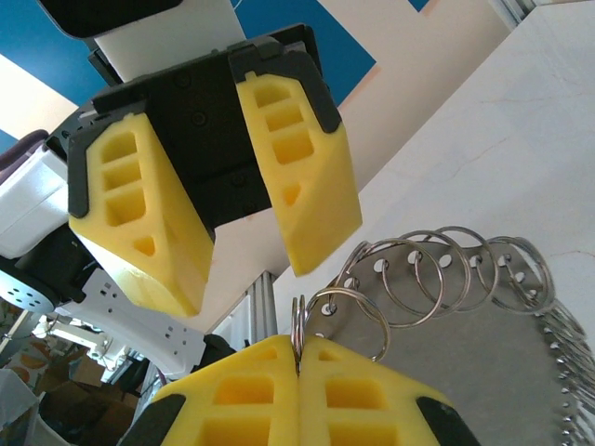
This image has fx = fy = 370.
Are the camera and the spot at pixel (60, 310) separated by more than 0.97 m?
No.
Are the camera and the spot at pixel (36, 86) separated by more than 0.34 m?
Yes.
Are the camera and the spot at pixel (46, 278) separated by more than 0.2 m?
Yes.
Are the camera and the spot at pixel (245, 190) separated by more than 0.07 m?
Yes.
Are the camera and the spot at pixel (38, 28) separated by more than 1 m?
No.
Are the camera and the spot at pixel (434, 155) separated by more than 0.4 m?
Yes.
